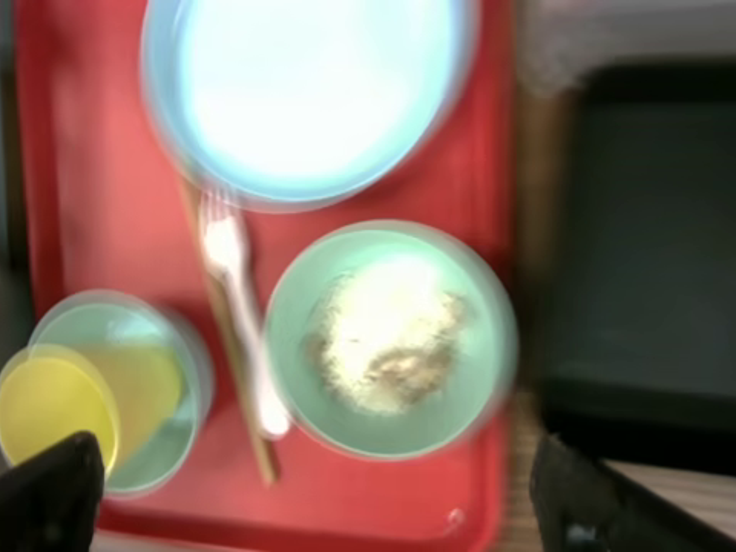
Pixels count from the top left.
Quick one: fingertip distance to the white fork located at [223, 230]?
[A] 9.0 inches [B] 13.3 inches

A

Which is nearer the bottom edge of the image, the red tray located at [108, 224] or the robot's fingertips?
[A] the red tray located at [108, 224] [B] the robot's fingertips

B

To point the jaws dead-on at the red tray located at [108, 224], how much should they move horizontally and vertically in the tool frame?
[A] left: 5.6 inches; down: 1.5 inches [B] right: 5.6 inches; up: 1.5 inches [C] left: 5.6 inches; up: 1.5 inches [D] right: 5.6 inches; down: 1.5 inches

A

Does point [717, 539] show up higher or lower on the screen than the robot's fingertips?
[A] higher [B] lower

B

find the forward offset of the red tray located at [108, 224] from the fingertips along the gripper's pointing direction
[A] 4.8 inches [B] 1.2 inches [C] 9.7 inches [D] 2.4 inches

C

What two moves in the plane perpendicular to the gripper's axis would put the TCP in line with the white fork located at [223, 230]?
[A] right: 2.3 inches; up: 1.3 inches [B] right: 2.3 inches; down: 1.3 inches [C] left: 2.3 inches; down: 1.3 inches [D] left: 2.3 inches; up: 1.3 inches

C

